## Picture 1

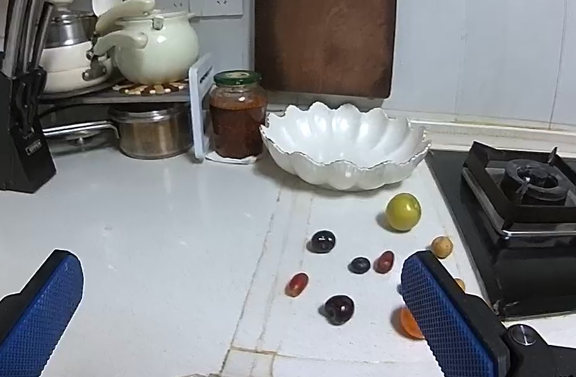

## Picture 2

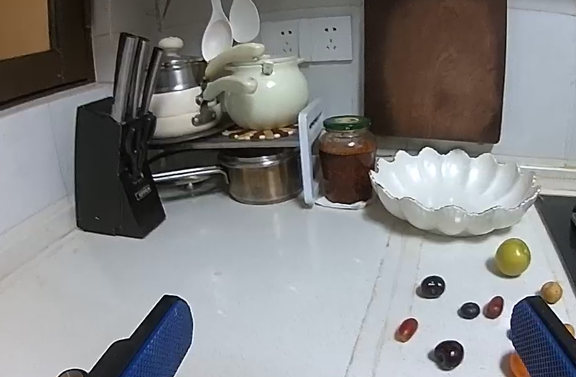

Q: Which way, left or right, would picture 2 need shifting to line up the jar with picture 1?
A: Left.
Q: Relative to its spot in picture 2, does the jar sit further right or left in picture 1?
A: Left.
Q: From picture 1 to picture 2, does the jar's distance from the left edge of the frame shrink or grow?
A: Grow.
